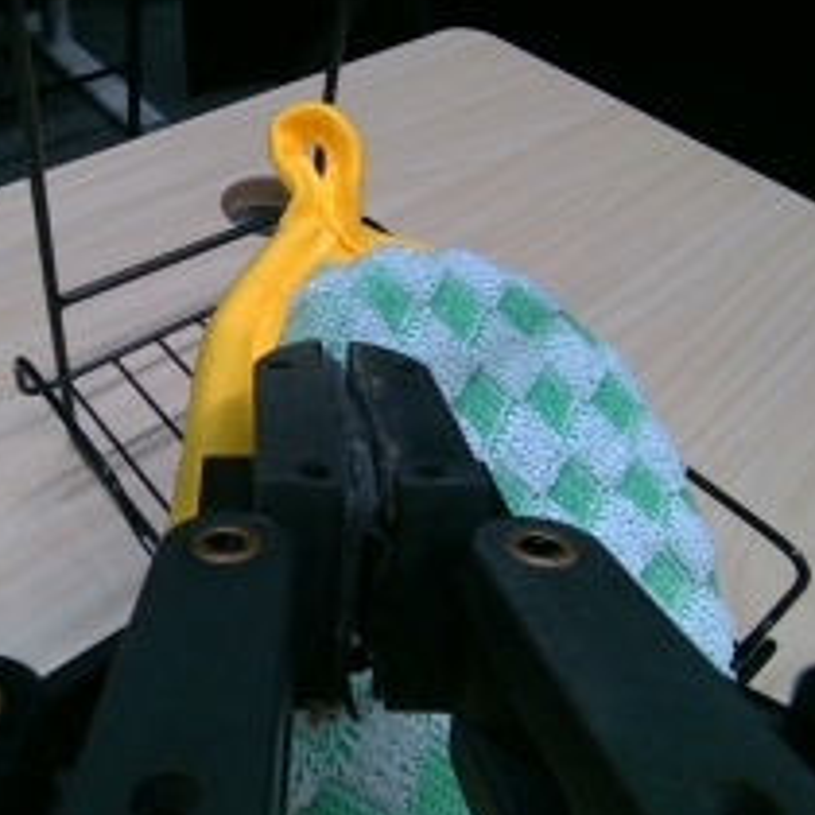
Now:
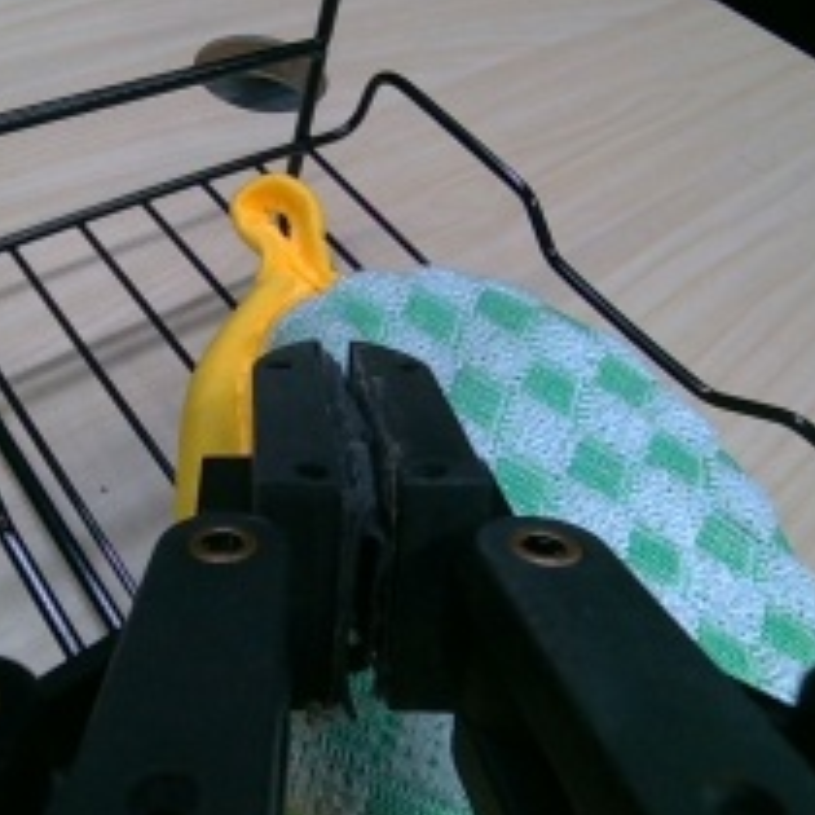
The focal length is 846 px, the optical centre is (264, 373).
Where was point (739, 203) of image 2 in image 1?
[648, 277]
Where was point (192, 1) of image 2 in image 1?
[215, 152]
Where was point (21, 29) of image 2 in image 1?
[90, 187]
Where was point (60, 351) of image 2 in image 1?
[153, 423]
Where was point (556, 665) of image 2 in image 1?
on the gripper
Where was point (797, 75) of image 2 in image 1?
[700, 166]
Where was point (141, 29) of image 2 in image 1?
[179, 179]
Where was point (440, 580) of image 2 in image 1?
on the gripper
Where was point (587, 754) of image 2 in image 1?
on the gripper
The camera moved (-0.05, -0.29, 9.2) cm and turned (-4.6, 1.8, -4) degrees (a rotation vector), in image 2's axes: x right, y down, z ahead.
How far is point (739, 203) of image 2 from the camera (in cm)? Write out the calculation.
Match in image 1: (648, 277)
Lens distortion: small
Without the rotation = (648, 277) rotated by (4.6, -1.8, 4) degrees = (629, 235)
Disparity in x = 629 - 739 = -110 px
Pixels from centre = 629 - 264 = 365 px
Depth = (focal length * move right - pixels from centre * move ahead) / disparity = (846 * (-0.05) - 365 * 9.2) / (-110) = (-42.3 - 3358) / (-110) = -3400.3 / (-110) = 30.9 cm
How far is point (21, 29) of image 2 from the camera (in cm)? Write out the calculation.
Match in image 1: (90, 187)
Lens distortion: small
Without the rotation = (90, 187) rotated by (4.6, -1.8, 4) degrees = (74, 100)
Disparity in y = 100 - 29 = 71 px
Pixels from centre = 100 - 373 = -273 px
Depth = (focal length * move down - pixels from centre * move ahead) / disparity = (846 * (-0.29) - (-273) * 9.2) / 71 = (-245.34 - (-2511.6)) / 71 = 2266.26 / 71 = 31.9 cm
